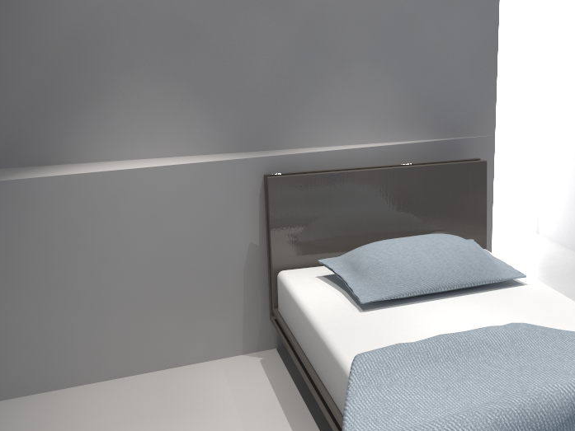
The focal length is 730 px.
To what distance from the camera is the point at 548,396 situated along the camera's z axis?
5.86 ft

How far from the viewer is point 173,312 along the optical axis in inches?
125

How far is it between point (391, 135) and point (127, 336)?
1.49 meters

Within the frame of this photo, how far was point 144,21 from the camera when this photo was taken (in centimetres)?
303

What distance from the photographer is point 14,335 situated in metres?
2.97

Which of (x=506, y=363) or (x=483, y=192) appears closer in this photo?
(x=506, y=363)

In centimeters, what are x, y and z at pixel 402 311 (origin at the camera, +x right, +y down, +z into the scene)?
(42, 35, 268)

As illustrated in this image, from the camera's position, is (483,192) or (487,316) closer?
(487,316)

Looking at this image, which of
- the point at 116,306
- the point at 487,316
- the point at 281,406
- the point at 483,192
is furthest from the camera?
the point at 483,192

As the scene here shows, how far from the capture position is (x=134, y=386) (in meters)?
3.09

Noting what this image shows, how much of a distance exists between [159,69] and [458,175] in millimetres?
1408

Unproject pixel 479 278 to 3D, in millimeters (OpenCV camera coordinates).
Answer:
(744, 245, 2832)

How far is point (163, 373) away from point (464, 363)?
1487 mm

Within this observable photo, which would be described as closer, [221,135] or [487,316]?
[487,316]

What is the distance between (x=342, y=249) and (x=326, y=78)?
772mm

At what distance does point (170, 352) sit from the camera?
3219 millimetres

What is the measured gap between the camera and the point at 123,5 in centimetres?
300

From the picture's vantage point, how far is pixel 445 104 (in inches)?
136

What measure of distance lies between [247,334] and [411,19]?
1.62 metres

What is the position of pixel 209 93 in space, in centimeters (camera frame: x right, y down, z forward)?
(-34, -53, 317)

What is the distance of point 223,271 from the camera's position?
3.22 meters

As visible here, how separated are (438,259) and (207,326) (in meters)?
1.07

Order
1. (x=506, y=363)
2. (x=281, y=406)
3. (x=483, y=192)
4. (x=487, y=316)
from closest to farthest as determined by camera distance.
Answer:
(x=506, y=363), (x=487, y=316), (x=281, y=406), (x=483, y=192)
